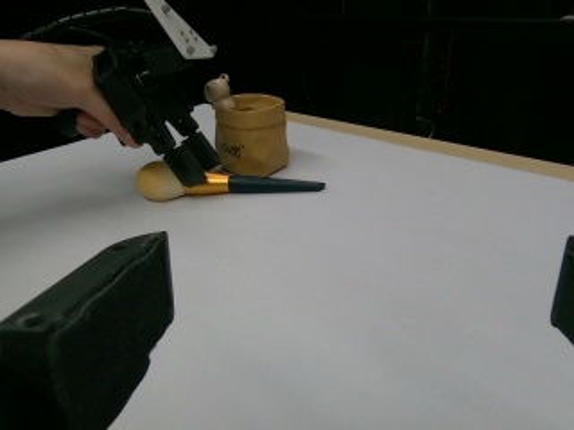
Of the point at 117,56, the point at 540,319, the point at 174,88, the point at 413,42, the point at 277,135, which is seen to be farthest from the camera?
the point at 413,42

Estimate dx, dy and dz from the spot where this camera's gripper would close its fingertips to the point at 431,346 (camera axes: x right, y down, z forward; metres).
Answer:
(0.065, 0.070, 0.109)

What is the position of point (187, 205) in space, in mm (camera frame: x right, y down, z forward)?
(-99, -10, 403)

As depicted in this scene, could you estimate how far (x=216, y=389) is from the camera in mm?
215

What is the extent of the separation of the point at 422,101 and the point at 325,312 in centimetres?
167.1

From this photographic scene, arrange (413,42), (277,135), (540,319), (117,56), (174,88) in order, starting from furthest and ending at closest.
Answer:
(413,42), (277,135), (174,88), (117,56), (540,319)

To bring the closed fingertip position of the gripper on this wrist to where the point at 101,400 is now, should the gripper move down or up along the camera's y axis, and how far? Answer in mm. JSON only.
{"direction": "down", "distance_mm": 24}

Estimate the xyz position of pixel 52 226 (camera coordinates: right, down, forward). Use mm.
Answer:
(-221, 11, 390)

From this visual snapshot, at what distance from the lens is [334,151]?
49.2 cm

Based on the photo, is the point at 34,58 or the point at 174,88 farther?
the point at 174,88

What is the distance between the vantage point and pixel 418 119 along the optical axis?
173.3 cm

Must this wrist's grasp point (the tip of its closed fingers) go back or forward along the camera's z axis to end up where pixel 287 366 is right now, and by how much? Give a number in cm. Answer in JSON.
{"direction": "forward", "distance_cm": 11.0}

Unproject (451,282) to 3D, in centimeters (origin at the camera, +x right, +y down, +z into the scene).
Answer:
(11.6, 4.7, 26.5)

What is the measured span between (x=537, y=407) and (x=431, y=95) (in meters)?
1.743

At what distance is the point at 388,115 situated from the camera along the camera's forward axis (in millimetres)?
1687

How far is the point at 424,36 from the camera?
63.83 inches

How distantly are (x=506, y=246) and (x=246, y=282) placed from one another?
20.3 centimetres

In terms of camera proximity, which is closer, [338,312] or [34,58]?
[338,312]

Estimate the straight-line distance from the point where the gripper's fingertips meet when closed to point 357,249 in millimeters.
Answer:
203

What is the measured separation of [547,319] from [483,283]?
0.148 ft

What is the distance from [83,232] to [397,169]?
1.060ft

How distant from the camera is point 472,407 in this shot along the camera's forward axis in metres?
0.186

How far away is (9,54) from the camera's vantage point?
335 millimetres

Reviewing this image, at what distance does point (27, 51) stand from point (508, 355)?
0.421 meters

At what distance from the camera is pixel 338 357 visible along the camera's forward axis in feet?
0.730

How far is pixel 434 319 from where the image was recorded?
0.778ft
